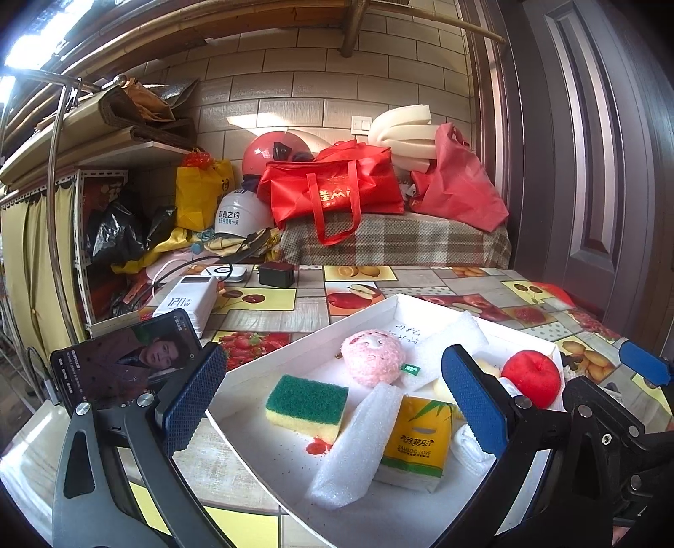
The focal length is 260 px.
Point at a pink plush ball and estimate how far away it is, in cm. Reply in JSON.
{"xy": [373, 356], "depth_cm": 22.2}
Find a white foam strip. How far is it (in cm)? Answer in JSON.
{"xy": [358, 447], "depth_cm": 12.1}
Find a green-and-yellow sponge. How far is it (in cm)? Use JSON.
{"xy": [306, 406], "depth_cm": 17.4}
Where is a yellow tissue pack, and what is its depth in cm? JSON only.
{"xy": [415, 439], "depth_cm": 14.5}
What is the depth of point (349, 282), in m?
0.535
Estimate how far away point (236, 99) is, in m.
0.864
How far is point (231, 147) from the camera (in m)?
0.930
